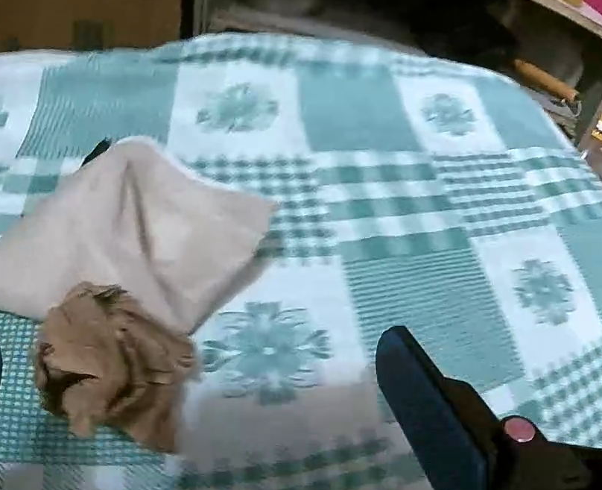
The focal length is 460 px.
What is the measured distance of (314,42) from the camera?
29.5cm

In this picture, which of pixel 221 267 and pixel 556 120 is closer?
pixel 221 267

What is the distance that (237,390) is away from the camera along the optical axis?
0.155 metres

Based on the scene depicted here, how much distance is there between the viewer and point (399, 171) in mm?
260

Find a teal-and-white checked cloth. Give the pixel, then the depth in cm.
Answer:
(448, 208), 24.9 cm

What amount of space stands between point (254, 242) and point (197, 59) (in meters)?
0.154

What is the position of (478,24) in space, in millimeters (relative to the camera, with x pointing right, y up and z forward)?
(344, 378, 724)

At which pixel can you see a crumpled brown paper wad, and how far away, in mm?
(112, 368), 116 mm

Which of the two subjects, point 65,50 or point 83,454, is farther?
point 65,50

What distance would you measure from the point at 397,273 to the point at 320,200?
0.172ft

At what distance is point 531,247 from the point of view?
0.808ft

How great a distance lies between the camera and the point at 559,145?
335 mm

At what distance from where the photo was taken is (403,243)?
0.222 metres

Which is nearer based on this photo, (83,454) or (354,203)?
(83,454)

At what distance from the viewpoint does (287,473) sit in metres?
0.141

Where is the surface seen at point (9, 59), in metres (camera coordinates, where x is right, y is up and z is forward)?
(-0.174, 0.114, 0.223)

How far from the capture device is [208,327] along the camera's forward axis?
16.7 cm

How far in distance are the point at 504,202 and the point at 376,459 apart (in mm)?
180

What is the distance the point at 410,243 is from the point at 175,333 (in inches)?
4.99
